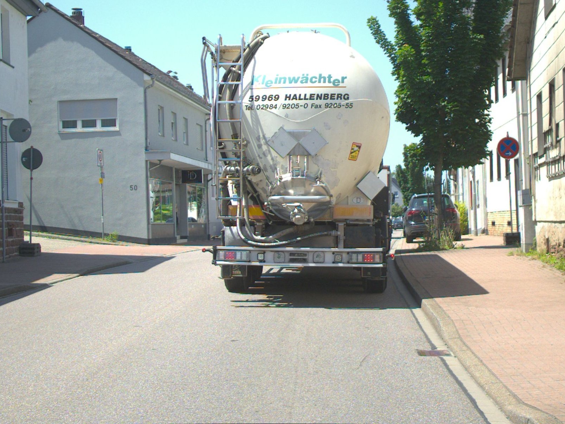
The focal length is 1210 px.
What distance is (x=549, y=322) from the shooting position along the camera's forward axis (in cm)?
1343

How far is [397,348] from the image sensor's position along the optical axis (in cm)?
1224

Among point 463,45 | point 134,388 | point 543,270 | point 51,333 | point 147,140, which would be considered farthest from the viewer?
point 147,140

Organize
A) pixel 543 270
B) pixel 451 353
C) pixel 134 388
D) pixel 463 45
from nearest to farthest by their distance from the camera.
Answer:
pixel 134 388 < pixel 451 353 < pixel 543 270 < pixel 463 45

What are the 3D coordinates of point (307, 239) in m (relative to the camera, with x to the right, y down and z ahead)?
(0.34, 0.37, 16.51)

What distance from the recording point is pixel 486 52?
29.0 meters

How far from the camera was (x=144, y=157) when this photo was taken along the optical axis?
158ft

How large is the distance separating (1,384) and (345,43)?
7.88m

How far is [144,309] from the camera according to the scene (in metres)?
16.5

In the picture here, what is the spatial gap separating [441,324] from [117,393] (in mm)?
6158

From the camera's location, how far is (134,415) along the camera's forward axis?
836 centimetres

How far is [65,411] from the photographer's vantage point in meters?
8.50

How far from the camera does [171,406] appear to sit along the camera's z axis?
877cm

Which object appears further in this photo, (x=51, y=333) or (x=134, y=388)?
(x=51, y=333)

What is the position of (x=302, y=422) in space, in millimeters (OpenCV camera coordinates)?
(136, 1422, 8231)

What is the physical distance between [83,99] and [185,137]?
7.55 m

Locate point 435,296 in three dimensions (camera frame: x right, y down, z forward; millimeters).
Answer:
(2155, 1178, 17102)

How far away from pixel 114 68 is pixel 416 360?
38312 mm

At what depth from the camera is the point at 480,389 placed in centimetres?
971

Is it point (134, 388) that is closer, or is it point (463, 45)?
point (134, 388)

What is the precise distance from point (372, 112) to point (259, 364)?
19.6 ft

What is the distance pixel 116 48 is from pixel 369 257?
112 ft

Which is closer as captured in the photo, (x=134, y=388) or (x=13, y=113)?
(x=134, y=388)
